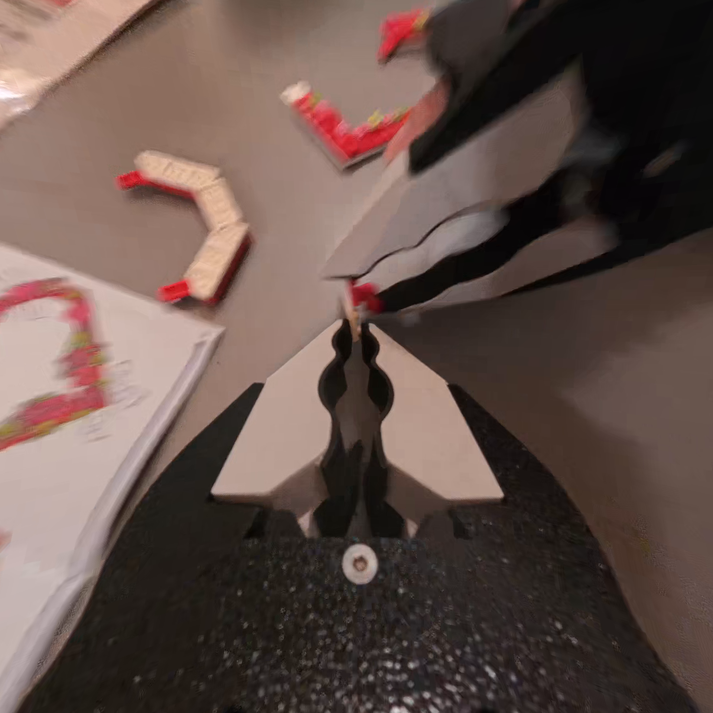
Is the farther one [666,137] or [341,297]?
[341,297]

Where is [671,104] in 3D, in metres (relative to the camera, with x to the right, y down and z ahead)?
(0.072, -0.057, 0.068)

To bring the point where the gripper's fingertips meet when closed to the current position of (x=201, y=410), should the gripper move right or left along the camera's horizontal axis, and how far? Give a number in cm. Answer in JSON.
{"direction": "left", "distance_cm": 7.8}

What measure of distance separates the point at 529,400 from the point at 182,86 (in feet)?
1.020

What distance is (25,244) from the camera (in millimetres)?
172

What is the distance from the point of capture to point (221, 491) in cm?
6.4

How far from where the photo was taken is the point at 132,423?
14.5 centimetres

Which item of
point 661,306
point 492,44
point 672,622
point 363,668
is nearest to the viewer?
point 363,668

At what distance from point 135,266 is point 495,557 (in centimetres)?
21.1

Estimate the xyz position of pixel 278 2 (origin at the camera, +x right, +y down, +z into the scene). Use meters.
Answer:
(-0.065, -0.295, 0.249)

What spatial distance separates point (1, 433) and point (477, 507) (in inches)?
8.04

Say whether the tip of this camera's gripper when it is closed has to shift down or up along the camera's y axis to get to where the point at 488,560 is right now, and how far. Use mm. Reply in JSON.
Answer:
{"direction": "down", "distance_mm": 50}

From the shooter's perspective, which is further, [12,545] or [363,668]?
[12,545]

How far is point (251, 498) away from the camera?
6.3 centimetres

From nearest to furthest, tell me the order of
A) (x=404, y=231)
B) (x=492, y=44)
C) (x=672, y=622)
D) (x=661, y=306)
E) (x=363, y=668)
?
(x=363, y=668), (x=492, y=44), (x=404, y=231), (x=672, y=622), (x=661, y=306)

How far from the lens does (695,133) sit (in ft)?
0.237

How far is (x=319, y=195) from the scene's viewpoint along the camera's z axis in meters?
0.192

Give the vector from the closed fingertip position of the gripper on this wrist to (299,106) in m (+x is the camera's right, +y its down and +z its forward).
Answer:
(-0.039, -0.157, 0.054)

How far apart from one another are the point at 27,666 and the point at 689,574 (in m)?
0.281

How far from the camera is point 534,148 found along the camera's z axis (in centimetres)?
7.9

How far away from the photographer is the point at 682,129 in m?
0.072

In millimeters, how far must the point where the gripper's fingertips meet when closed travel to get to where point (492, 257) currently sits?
68

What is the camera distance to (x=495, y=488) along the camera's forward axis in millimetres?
66

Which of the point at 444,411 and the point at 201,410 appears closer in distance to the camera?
the point at 444,411

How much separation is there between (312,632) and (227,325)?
0.487 feet

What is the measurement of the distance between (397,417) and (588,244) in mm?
95

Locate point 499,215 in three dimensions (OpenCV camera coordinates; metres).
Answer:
(0.060, -0.059, 0.125)
